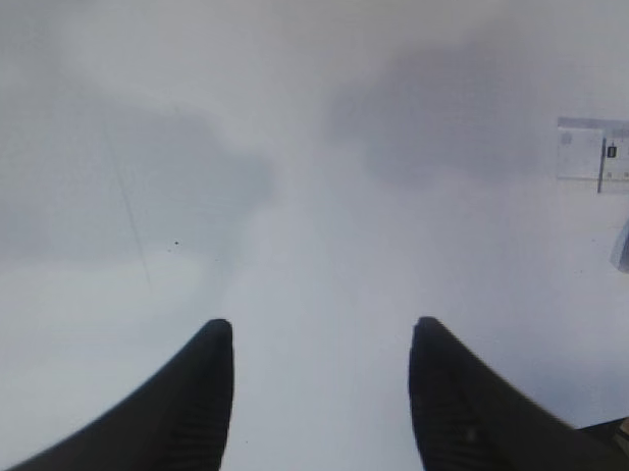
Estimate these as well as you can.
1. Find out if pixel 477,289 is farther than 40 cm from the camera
No.
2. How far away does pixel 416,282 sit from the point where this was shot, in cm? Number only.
25.0
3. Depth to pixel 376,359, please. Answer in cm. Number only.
25.3
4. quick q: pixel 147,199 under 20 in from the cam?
Yes.
